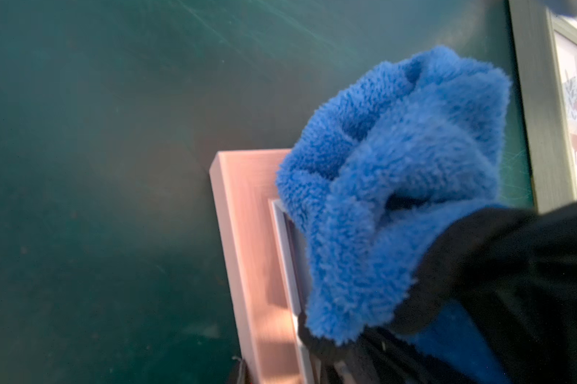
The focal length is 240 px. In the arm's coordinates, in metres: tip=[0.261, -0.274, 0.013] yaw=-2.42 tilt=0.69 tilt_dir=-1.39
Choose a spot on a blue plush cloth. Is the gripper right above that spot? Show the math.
Blue plush cloth: at (390, 178)
Where the gripper would land: (284, 353)
Gap right in the image: about 0.006 m
Gap up in the image: about 0.054 m
Image right, in the arm's axes = (cos(yaw), sin(yaw)) = (cos(-2.42), sin(-2.42)) = (-0.751, -0.661)
Image up, in the arm's axes = (-sin(yaw), cos(yaw)) = (0.661, -0.751)
Move = gap right * image right + gap up * image up = 0.006 * (-0.751, -0.661) + 0.054 * (0.661, -0.751) = (0.031, -0.045) m
Goal = tip + move = (0.261, -0.274) + (0.031, -0.045) = (0.292, -0.319) m
Length of the move = sqrt(0.031^2 + (-0.045)^2) = 0.055 m
Lined up (within 0.02 m)? 0.055 >= 0.02, so no
